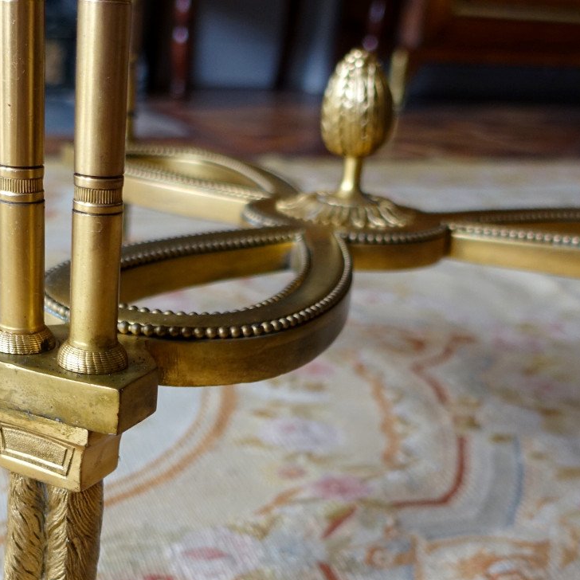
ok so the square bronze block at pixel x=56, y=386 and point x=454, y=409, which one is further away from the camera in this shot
point x=454, y=409
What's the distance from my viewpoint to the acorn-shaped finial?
729 mm
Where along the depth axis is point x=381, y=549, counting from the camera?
724 mm
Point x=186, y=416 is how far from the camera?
848 mm
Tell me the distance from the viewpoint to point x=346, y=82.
729 mm
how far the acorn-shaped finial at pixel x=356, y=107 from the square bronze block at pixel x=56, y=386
298 mm
